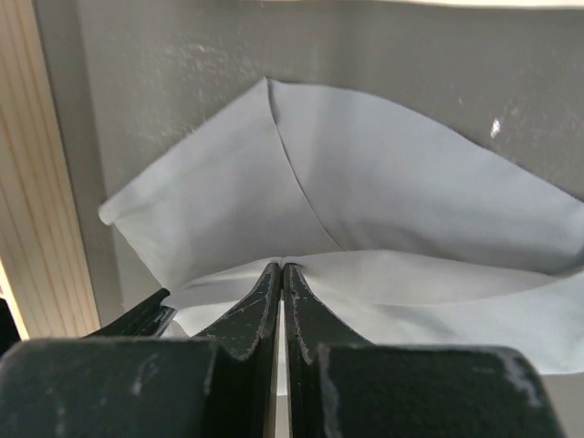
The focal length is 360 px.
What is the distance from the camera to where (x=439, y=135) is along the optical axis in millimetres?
142

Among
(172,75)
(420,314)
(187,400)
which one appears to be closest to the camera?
(187,400)

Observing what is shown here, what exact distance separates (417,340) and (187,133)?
159 millimetres

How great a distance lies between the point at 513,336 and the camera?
173mm

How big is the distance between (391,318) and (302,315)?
114 mm

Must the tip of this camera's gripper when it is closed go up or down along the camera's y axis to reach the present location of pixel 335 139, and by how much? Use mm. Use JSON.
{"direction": "up", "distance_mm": 56}

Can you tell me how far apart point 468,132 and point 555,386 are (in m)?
0.146

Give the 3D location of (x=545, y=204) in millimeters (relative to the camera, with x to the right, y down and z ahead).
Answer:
(103, -7, 144)

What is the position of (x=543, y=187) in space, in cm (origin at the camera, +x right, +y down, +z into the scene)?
(10.0, -1.4, 14.1)

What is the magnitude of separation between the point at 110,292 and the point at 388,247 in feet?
0.608

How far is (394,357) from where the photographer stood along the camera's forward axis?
0.108ft

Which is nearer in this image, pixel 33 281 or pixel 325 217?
pixel 325 217

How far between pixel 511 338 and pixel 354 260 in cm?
8.8

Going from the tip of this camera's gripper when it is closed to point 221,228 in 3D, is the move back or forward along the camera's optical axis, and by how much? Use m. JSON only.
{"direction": "forward", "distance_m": 0.042}

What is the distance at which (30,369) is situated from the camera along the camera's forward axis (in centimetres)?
3.2

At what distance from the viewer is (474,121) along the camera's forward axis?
0.136 meters

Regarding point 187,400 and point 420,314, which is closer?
point 187,400

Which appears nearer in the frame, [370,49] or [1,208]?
[370,49]

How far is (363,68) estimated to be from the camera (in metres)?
0.137

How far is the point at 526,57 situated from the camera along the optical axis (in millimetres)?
123

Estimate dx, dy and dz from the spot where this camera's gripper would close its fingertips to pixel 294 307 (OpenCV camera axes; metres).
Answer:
(0.004, 0.003, -0.053)

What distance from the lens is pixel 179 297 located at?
19.4 cm

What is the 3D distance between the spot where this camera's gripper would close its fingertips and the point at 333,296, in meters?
0.046

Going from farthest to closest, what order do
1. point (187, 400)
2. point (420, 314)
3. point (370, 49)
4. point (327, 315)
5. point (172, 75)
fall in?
1. point (420, 314)
2. point (172, 75)
3. point (370, 49)
4. point (327, 315)
5. point (187, 400)

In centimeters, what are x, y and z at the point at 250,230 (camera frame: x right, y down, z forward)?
(-2.2, 0.4, 18.6)

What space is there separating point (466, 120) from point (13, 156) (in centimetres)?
20.0

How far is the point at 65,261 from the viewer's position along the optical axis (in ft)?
0.696
